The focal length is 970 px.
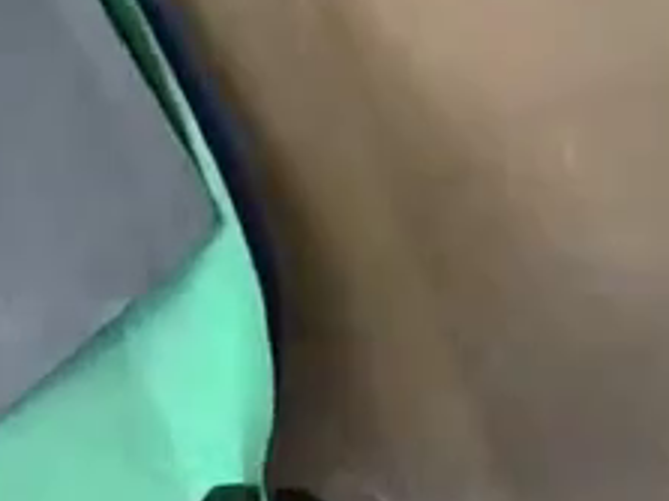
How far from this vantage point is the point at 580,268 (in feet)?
0.324

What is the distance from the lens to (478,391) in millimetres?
104

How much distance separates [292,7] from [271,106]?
0.011 m

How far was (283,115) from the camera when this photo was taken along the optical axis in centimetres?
11.0

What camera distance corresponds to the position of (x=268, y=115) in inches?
4.37

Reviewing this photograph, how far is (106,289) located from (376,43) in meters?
0.045

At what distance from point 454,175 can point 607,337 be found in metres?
0.022

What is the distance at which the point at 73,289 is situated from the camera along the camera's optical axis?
124 millimetres

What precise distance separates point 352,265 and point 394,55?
0.022m

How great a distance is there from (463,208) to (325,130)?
17mm

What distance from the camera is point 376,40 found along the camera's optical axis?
105 millimetres

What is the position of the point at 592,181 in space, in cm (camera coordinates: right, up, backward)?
(2.4, 0.6, -9.7)

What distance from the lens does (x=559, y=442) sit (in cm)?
10.2

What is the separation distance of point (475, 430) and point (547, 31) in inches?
1.58

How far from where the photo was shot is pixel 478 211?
0.102 meters

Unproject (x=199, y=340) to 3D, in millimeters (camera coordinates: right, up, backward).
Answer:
(-17, -11, -117)

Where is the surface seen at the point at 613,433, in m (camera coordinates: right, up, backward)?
(0.027, -0.018, -0.099)

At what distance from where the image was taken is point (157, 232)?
0.385 ft
